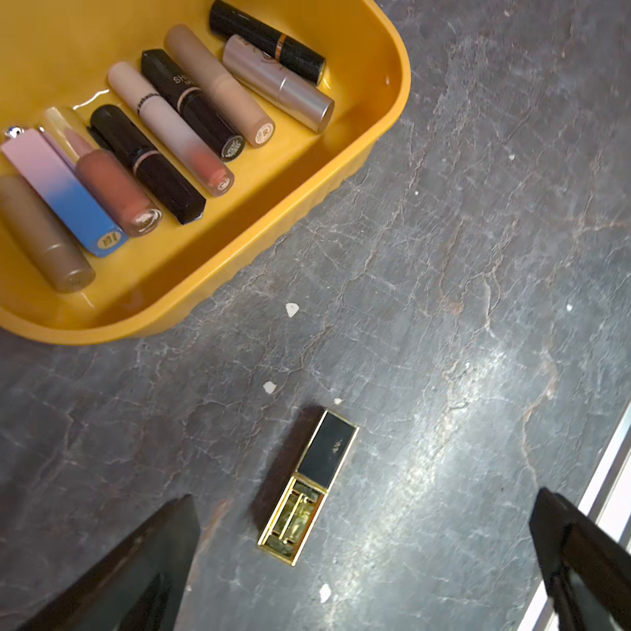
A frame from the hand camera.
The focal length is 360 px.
A string stretched from the yellow-orange storage box @ (246, 246) to the square black-and-gold lipstick @ (308, 485) would measure 12.5 centimetres.
Between the square black-and-gold lipstick and the yellow-orange storage box, the lens is nearest to the yellow-orange storage box.
Side to side, the width of the square black-and-gold lipstick is about 2.2 centimetres.
